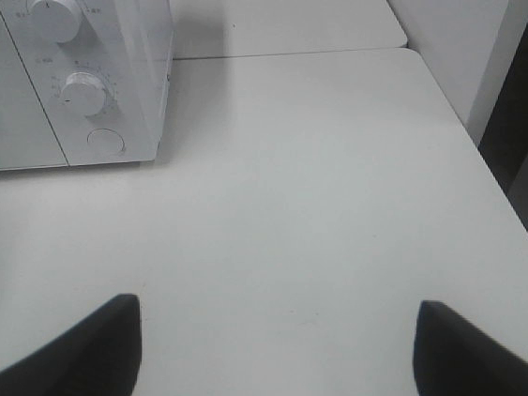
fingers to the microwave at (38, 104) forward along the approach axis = 14 inches
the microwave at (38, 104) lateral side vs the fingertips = left
